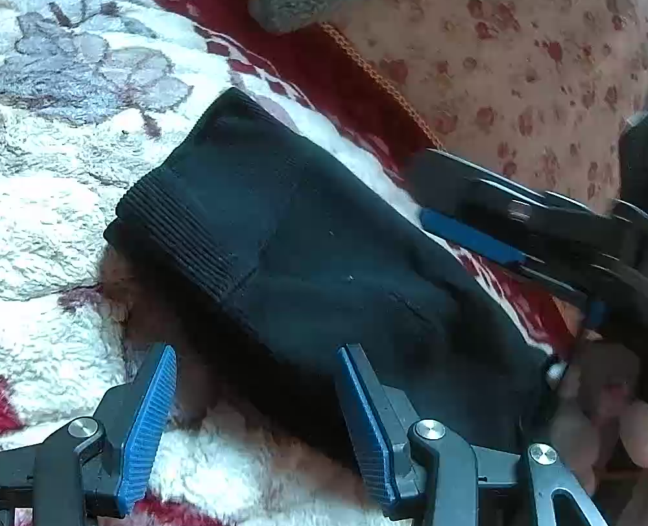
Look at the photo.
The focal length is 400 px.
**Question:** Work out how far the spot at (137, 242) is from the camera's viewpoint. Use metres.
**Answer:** 0.127 metres

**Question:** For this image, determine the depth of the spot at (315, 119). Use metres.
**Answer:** 0.314 metres

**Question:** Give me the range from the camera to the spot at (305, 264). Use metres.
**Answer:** 0.159 metres

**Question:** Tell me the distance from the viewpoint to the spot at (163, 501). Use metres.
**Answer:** 0.110 metres

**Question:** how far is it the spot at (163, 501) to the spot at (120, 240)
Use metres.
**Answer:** 0.097 metres

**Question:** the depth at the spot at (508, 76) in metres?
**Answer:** 0.390 metres

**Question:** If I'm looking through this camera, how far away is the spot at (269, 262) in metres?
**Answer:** 0.149 metres

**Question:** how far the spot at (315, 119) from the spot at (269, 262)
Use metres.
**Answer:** 0.203 metres

